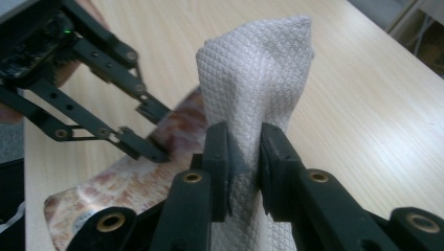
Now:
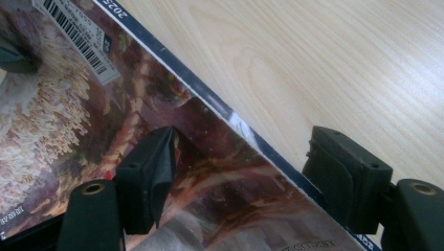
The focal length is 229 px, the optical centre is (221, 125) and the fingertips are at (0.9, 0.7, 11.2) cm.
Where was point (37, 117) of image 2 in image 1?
[149, 186]
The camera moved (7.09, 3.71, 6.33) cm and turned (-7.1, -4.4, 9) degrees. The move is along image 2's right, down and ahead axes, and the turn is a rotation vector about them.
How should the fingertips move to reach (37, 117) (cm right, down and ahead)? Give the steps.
Match in image 1: (149, 186)
Lens distortion: small
Corrected for the turn = (149, 186) rotated by (7.1, 4.4, -9) degrees = (177, 164)
Parallax in x = 177 - 37 = 140 px
Pixels from centre = 177 - 221 = -44 px
Depth = (focal length · move right - pixels from centre · move ahead) / parallax = (229 · 7.09 - (-44) · 6.33) / 140 = (1623.61 - (-278.52)) / 140 = 1902.13 / 140 = 13.6 cm
Right of the camera ≈ -11.1 cm
Down from the camera ≈ -0.5 cm
Offset = (right, down, depth) - fingertips = (-11.1, -0.5, 13.6) - (0.9, 0.7, 11.2) = (-12.0, -1.2, 2.4) cm
Would closing now pinch that exact spot? no
